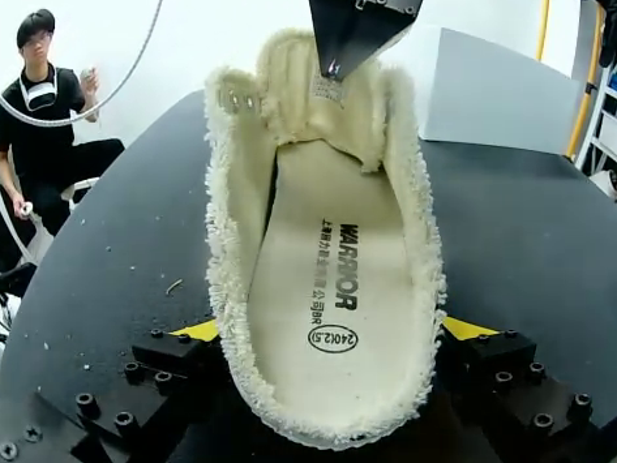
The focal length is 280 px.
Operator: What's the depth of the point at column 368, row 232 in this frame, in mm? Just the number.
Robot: 133
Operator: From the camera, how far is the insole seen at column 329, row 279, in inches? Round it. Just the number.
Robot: 4
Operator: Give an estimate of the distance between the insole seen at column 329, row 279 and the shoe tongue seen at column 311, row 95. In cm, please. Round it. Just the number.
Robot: 9
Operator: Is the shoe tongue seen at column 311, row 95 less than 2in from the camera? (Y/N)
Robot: N
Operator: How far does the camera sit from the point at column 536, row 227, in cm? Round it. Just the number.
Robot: 17
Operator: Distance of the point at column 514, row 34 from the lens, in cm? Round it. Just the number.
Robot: 86
